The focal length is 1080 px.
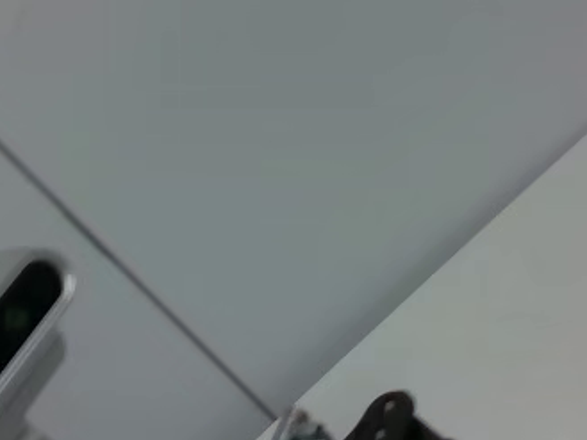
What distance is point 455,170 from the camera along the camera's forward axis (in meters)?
0.809

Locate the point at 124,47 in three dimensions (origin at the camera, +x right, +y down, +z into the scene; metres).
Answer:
(-0.113, -0.116, 0.715)

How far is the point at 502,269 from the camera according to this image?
76.2 centimetres

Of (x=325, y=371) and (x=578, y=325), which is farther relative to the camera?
(x=325, y=371)

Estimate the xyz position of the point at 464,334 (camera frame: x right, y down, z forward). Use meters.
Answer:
(0.115, 0.076, 0.734)

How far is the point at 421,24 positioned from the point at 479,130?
95 millimetres

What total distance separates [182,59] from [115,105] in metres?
0.056

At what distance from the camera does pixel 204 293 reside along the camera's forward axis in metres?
0.786

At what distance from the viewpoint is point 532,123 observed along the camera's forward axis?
0.813 metres

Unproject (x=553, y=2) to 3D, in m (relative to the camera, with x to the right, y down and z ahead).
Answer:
(0.190, -0.159, 0.787)

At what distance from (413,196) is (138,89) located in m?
0.222

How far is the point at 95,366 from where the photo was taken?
2.566ft

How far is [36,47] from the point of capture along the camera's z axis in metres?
0.700

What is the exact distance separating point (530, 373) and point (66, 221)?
0.321 meters

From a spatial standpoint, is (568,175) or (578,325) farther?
(568,175)

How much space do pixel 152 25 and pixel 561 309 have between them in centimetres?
32.3

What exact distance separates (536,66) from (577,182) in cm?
9.2

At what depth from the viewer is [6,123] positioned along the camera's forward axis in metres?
0.710

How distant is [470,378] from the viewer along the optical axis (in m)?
0.700

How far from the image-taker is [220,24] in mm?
728
